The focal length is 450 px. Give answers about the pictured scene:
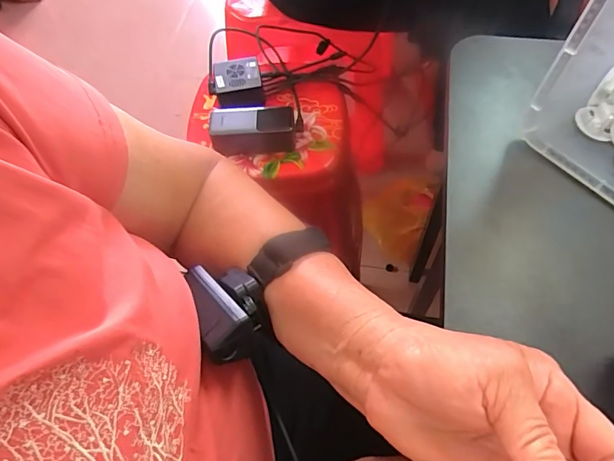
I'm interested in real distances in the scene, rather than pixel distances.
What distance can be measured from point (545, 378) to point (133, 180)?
0.849 ft

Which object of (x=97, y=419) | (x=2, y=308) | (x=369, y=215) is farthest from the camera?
(x=369, y=215)

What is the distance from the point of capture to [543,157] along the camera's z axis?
0.343m

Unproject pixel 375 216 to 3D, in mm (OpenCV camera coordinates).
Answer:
(156, -31, 1025)

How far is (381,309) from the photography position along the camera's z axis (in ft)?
0.864

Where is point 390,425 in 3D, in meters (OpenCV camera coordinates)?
(0.043, 0.100, 0.231)

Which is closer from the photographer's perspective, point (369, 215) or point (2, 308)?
point (2, 308)

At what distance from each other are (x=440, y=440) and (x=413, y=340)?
0.049 metres

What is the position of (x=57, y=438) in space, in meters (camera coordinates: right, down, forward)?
(-0.107, 0.090, 0.195)

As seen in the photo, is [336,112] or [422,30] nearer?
[336,112]

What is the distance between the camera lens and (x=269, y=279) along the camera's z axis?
295 mm

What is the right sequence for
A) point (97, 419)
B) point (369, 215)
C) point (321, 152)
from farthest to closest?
point (369, 215), point (321, 152), point (97, 419)

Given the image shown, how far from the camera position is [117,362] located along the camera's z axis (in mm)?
212

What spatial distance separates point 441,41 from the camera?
0.902m

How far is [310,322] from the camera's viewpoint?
10.84 inches

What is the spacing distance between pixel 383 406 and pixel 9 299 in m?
0.179

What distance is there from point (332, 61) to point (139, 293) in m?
0.665

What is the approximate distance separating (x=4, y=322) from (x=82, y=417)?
0.055 meters

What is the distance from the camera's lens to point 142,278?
241 millimetres

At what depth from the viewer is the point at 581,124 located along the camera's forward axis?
346 mm

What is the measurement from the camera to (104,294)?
0.716 ft

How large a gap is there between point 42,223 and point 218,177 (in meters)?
0.176

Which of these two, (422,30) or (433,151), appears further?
(433,151)
